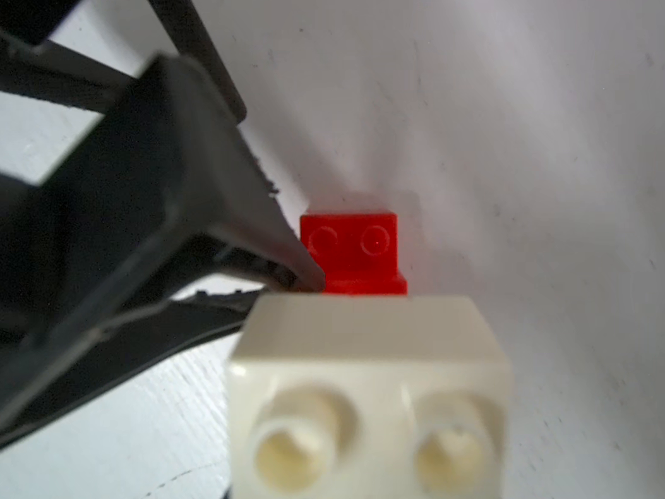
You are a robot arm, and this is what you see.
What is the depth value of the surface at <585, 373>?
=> Somewhere near 165 millimeters.
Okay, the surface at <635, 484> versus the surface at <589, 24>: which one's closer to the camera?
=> The surface at <589, 24> is closer to the camera.
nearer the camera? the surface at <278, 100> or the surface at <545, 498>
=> The surface at <278, 100> is nearer.
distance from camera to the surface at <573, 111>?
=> Maybe 150 millimeters.
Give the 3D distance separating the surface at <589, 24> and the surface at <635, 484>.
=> About 168 millimeters apart.
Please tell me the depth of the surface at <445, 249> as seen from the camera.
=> About 157 millimeters.
